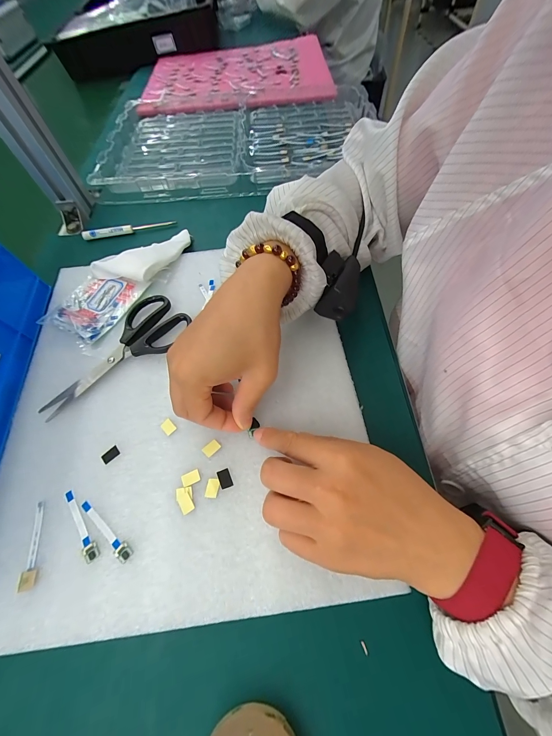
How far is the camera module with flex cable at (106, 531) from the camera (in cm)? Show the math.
Endpoints: (81, 505), (129, 558)
Real size ≈ 5.6 cm
Size in the image = √((129 - 81)² + (558 - 505)²) = 72 px
Focal length ≈ 280 px
Depth = focal length × real size / size in the image = 280 × 5.6 / 72 = 21.8 cm
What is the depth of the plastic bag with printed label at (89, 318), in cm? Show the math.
Endpoints: (79, 346), (148, 285)
Real size ≈ 10.6 cm
Size in the image = √((148 - 79)² + (346 - 285)²) = 92 px
Depth = focal length × real size / size in the image = 280 × 10.6 / 92 = 32.3 cm
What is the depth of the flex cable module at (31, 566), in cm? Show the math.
Endpoints: (43, 501), (20, 593)
Real size ≈ 7.3 cm
Size in the image = √((43 - 20)² + (593 - 501)²) = 95 px
Depth = focal length × real size / size in the image = 280 × 7.3 / 95 = 21.5 cm
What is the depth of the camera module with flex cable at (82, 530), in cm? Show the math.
Endpoints: (69, 490), (93, 560)
Real size ≈ 5.9 cm
Size in the image = √((93 - 69)² + (560 - 490)²) = 74 px
Depth = focal length × real size / size in the image = 280 × 5.9 / 74 = 22.3 cm
